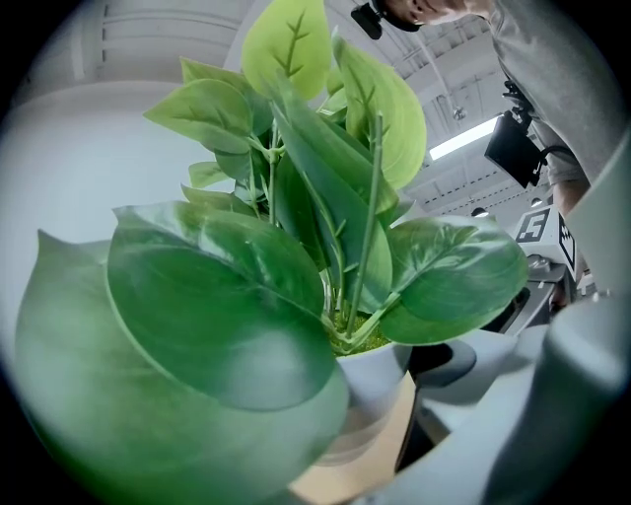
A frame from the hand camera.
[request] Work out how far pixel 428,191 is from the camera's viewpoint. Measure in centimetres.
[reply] Pixel 428,191 sits about 296.4 cm away.
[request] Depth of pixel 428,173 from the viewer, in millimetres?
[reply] The depth is 2317 mm.
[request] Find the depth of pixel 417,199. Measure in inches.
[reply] Looks like 124.1 in.
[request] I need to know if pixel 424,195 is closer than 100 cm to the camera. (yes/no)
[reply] No
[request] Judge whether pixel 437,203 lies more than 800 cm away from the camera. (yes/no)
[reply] No
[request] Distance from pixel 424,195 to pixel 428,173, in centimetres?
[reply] My estimate is 94.9 cm.
